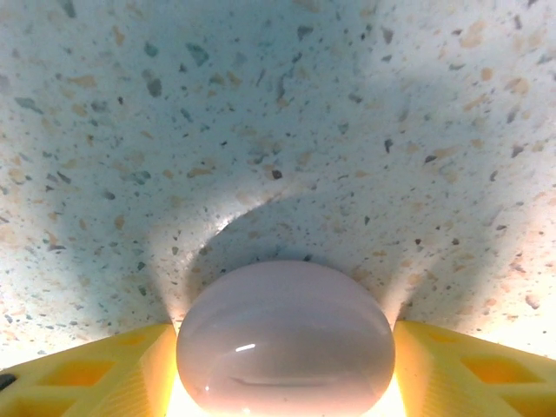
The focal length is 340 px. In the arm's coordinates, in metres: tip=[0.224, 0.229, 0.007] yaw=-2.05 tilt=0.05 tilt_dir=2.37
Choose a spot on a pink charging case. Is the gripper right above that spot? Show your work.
Pink charging case: at (286, 339)
Where the gripper would land: (284, 338)
Gap right in the picture: about 0.001 m
Gap up in the picture: about 0.020 m
Picture right, in the arm's axes = (cos(yaw), sin(yaw)) = (cos(-2.05), sin(-2.05)) = (-0.461, -0.887)
Picture up, in the arm's axes = (-sin(yaw), cos(yaw)) = (0.887, -0.461)
Move = gap right * picture right + gap up * picture up = 0.001 * (-0.461, -0.887) + 0.020 * (0.887, -0.461) = (0.017, -0.010) m
Goal = tip + move = (0.224, 0.229) + (0.017, -0.010) = (0.241, 0.219) m
Distance to move = sqrt(0.017^2 + (-0.010)^2) = 0.01972 m
Lined up (within 0.02 m)? 0.01972 < 0.02, so yes
